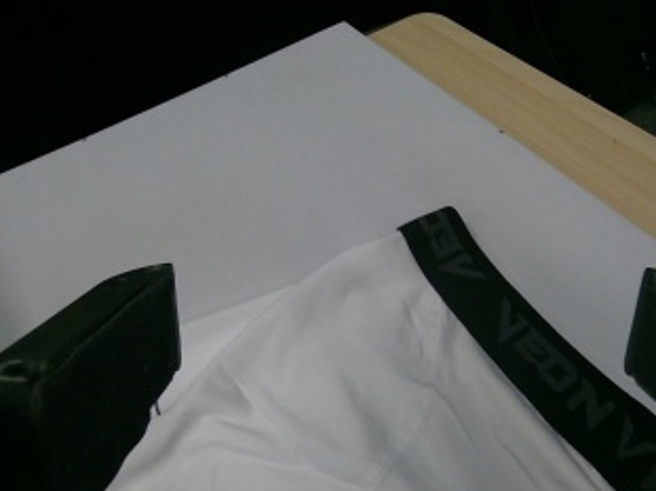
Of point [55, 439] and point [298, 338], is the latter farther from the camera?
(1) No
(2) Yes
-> 2
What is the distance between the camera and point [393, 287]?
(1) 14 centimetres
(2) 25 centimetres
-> 2
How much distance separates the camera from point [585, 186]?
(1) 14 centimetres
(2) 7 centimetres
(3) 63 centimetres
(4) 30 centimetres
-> 4
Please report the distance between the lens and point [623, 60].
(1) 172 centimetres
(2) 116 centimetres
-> 2
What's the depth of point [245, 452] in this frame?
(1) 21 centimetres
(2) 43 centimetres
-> 1
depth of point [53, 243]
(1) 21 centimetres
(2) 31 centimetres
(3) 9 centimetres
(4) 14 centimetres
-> 2
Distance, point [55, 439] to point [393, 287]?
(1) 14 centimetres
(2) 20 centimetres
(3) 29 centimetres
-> 2
